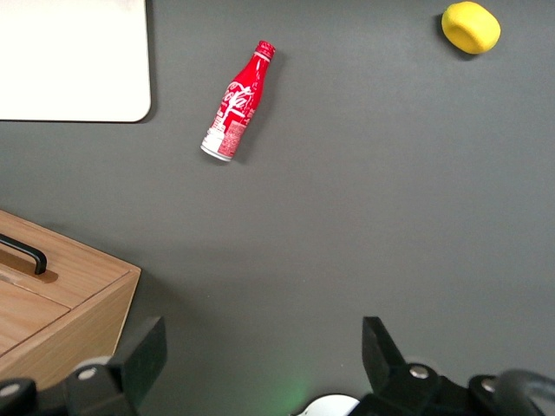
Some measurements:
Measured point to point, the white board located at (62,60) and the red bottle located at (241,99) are 0.322 meters apart.
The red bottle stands 0.051 meters high.
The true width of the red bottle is 0.051 meters.
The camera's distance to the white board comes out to 0.549 meters.
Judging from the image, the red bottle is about 0.186 meters long.
